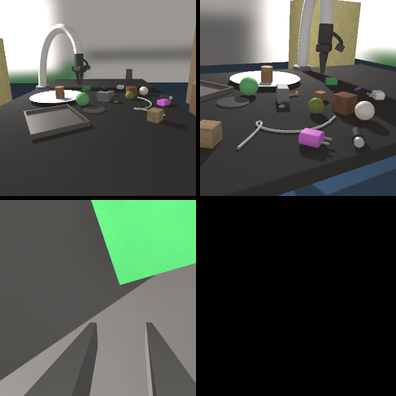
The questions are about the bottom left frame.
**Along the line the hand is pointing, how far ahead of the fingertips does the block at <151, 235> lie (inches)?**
0.6 inches

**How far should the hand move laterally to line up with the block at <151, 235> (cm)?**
Right 1.2 centimetres

